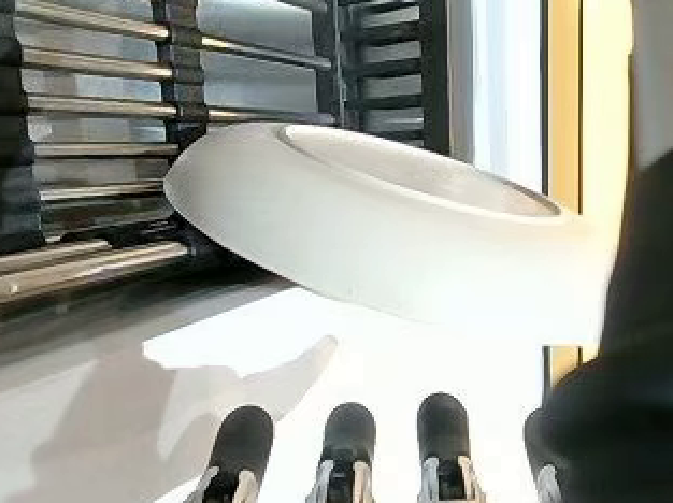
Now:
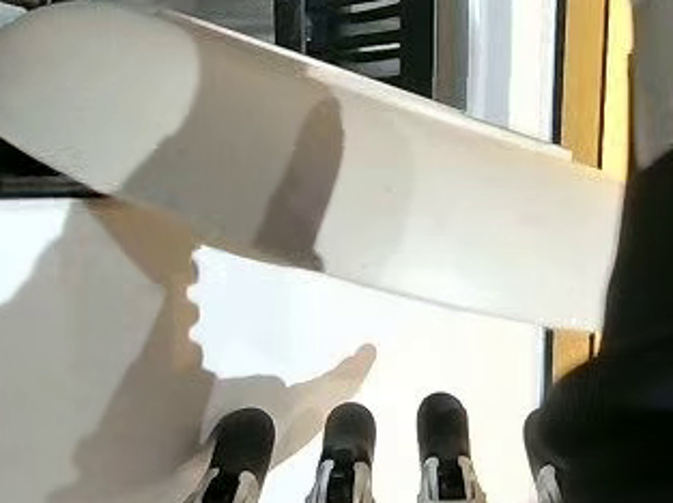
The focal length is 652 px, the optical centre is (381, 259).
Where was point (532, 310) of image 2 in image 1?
[558, 339]
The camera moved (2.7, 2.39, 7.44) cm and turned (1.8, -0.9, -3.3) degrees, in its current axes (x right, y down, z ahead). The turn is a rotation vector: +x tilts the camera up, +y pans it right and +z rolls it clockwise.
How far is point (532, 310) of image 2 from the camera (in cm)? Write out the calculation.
Same point in image 1: (558, 339)
Lens distortion: small
With the camera's turn undone = (558, 339) rotated by (-1.8, 0.9, 3.3) degrees = (564, 371)
Disparity in y = 371 - 310 = 61 px
Pixels from centre = 371 - 259 = 112 px
Depth = (focal length * move down - pixels from centre * move ahead) / disparity = (652 * 2.39 - 112 * 7.44) / 61 = (1558.28 - 833.28) / 61 = 725 / 61 = 11.9 cm
